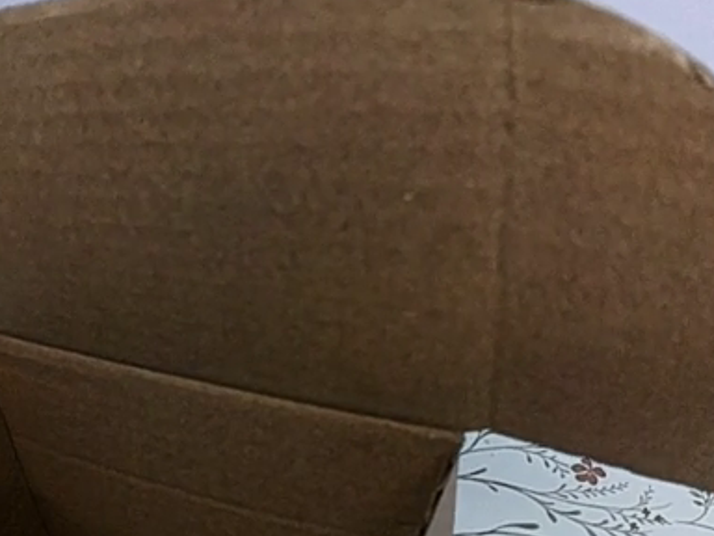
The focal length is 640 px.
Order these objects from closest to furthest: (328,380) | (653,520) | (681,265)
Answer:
1. (681,265)
2. (328,380)
3. (653,520)

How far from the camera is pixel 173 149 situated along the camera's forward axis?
0.238 ft

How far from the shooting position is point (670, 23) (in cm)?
54.6

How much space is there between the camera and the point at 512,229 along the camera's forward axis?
0.214ft

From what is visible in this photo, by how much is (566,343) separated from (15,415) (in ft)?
0.36

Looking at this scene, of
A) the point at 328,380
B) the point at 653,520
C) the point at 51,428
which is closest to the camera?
the point at 328,380

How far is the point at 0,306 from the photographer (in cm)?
10.6

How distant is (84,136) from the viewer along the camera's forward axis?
75mm

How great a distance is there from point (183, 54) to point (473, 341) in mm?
48

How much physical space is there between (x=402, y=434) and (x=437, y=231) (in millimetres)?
38

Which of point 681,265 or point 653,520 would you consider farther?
point 653,520

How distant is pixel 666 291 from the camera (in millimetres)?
62

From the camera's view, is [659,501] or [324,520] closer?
[324,520]

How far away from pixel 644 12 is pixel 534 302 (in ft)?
1.98

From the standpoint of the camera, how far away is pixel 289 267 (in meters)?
0.08

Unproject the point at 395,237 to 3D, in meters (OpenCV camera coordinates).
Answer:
(0.004, -0.003, 0.071)

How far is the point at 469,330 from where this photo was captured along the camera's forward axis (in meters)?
0.08

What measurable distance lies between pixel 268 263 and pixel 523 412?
3.9 cm

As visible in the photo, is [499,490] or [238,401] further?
[499,490]

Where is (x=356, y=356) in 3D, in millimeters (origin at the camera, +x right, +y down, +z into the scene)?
(0, 12, 85)

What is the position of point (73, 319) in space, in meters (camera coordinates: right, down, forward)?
(-0.048, 0.008, 0.100)

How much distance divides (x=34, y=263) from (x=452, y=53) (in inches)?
2.92

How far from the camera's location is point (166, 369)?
101 millimetres
